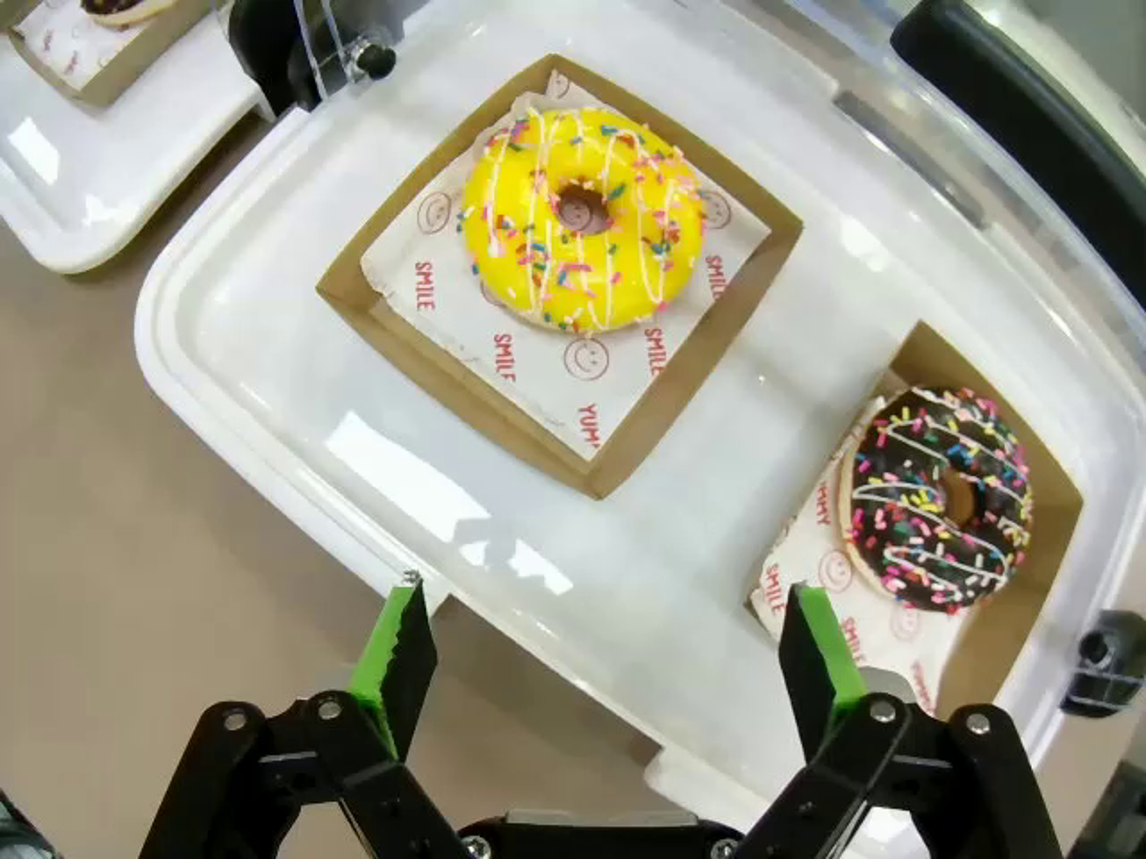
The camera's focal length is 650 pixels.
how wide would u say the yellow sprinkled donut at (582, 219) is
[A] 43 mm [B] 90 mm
B
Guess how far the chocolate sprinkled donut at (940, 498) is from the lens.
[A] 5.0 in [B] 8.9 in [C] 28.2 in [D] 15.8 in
B
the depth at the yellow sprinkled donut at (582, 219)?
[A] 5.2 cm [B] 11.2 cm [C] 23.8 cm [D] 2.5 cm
C
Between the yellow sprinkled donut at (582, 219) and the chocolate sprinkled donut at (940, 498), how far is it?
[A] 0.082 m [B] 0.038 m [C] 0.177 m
C
